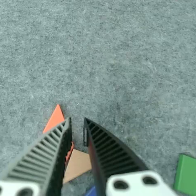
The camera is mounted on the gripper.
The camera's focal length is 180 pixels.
Of point (30, 20) and the orange triangle at (55, 118), the lower depth value goes to the orange triangle at (55, 118).
Point (127, 83) lies at roughly 0.23 m from the camera.
The depth of point (63, 35) is 0.25 m.
From where the picture was taken, point (69, 97) is about 0.21 m away.
